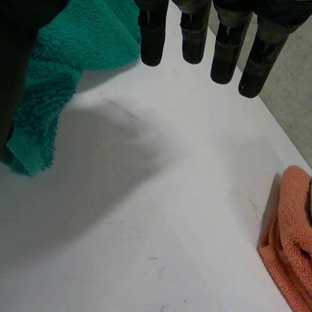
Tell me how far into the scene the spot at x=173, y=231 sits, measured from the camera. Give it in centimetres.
22 centimetres
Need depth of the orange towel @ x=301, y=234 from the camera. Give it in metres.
0.26 metres
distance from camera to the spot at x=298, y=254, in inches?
10 inches
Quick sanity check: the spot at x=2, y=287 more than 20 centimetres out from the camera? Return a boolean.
false
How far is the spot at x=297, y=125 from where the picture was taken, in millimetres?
640 millimetres
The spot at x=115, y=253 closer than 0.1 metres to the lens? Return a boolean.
false
